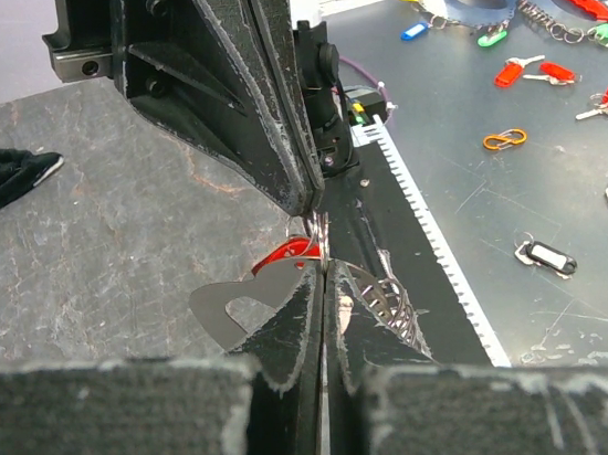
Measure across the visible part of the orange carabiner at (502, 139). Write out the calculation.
Real size ~ 5.2 cm
Opposite edges: (484, 145), (526, 133)
Apparent size = sqrt((526 - 484)**2 + (145 - 133)**2) = 44 px
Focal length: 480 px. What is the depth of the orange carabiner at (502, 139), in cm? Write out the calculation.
Depth = focal length * real size / apparent size = 480 * 5.2 / 44 = 56.7 cm
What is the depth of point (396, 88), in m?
0.65
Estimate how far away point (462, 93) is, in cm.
62.3
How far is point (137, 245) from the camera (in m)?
0.54
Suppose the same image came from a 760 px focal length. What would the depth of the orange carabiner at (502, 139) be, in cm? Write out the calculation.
Depth = focal length * real size / apparent size = 760 * 5.2 / 44 = 89.8 cm
